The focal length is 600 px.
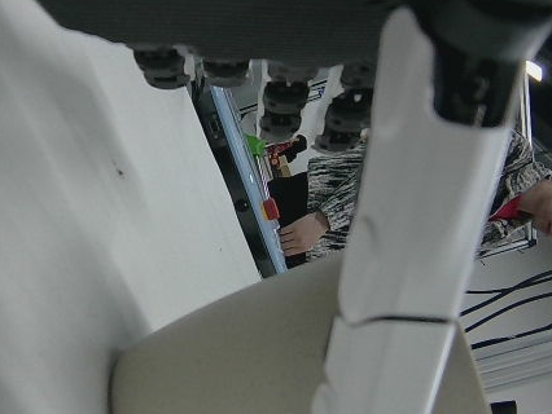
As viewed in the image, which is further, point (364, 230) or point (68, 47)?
point (68, 47)

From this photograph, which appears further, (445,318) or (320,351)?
(320,351)

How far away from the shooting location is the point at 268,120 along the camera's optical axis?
16.9 centimetres

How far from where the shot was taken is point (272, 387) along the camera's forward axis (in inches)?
6.56

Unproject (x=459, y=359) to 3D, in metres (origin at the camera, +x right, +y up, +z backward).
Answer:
(0.047, -0.039, -0.157)

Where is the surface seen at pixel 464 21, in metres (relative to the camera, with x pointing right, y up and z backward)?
(0.022, 0.022, -0.074)

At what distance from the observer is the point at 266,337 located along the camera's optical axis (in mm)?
173

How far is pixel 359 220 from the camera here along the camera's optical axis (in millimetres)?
92

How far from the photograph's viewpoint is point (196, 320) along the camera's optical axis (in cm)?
18.9

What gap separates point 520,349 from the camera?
2.736 feet

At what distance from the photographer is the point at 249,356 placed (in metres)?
0.17

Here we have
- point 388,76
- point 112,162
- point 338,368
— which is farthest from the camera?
point 112,162

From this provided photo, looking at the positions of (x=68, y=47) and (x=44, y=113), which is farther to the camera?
(x=68, y=47)

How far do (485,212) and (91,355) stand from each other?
0.14m

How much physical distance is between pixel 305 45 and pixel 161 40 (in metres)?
0.02

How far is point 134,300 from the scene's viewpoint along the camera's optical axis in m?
0.24

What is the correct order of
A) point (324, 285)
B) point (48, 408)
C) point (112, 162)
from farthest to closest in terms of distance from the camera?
point (112, 162) → point (324, 285) → point (48, 408)

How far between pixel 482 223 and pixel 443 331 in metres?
0.02

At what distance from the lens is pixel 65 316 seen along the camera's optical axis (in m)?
0.17

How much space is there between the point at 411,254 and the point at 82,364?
0.12 meters

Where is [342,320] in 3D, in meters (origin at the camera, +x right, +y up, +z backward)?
(0.011, -0.018, -0.099)

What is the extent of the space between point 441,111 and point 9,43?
0.17 meters
